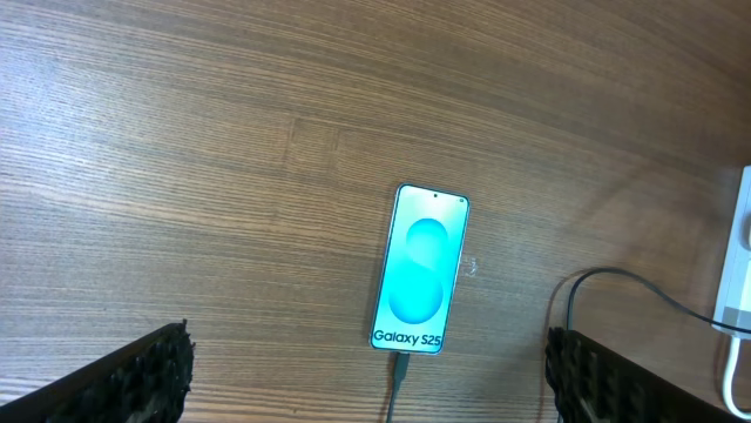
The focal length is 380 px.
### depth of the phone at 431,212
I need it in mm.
340 mm from the camera.

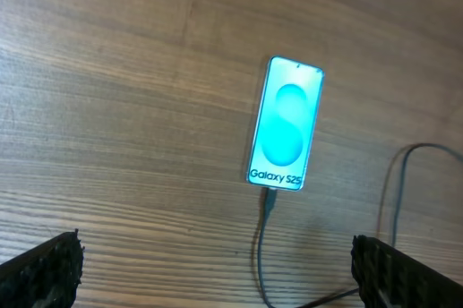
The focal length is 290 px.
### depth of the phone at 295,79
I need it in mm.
332 mm from the camera.

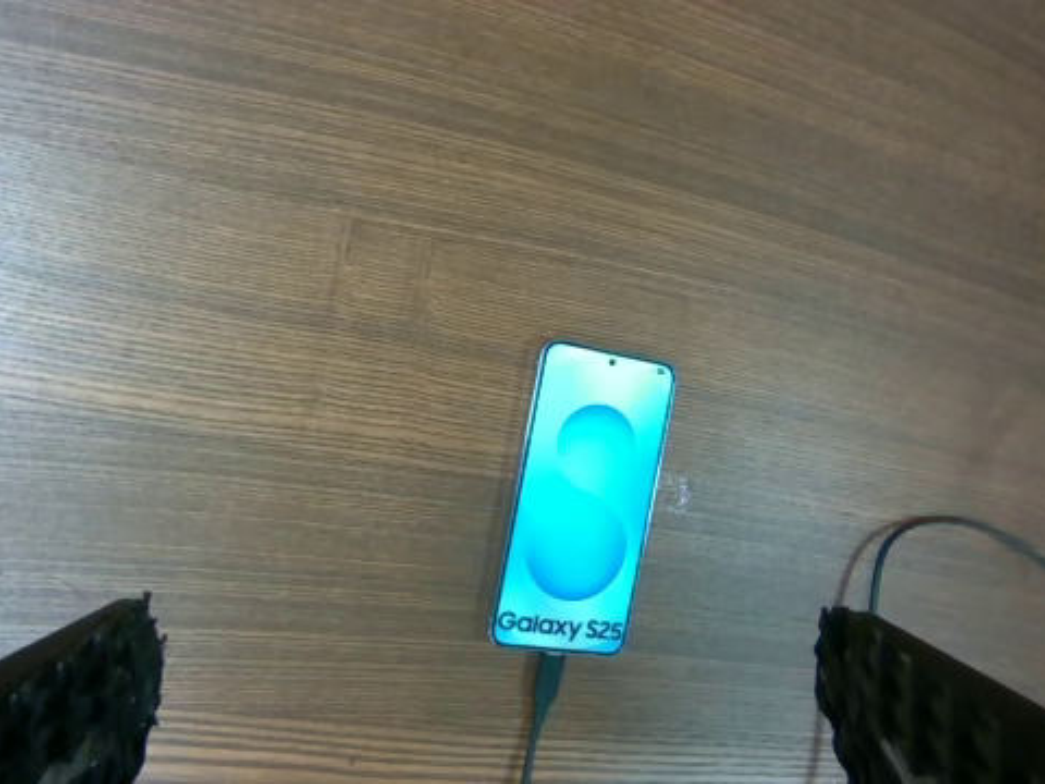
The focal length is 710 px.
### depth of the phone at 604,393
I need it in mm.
340 mm from the camera.

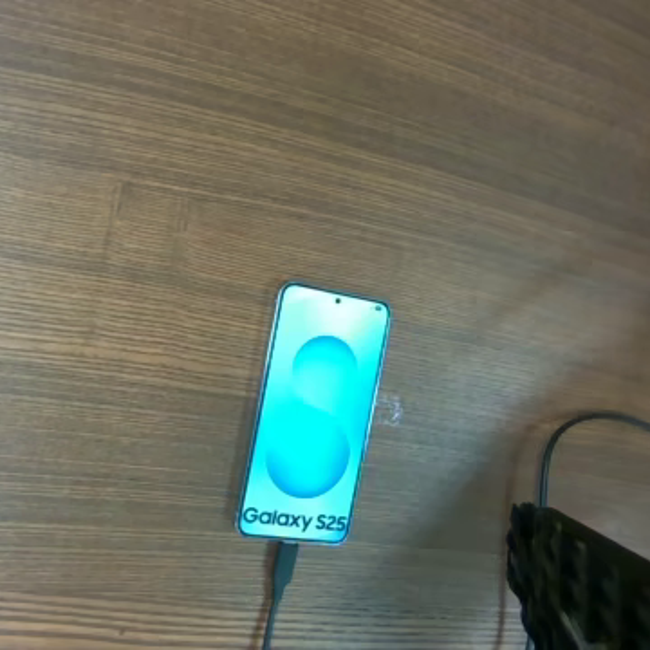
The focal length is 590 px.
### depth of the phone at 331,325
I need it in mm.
340 mm from the camera.

